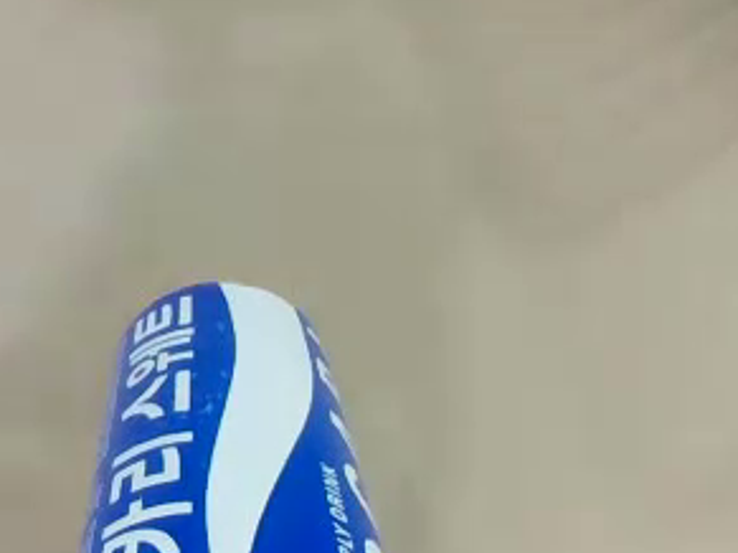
### What's the depth of the surface at (686, 52) in this frame (mm)? Digits only.
300

### closer one? the surface at (635, 526) / the surface at (112, 277)
surface at (112, 277)

### Out of the surface at (259, 36) and the surface at (267, 493), which is closer in?
surface at (267, 493)

### Camera distance of the surface at (320, 473) (mm)? Digits only.
134

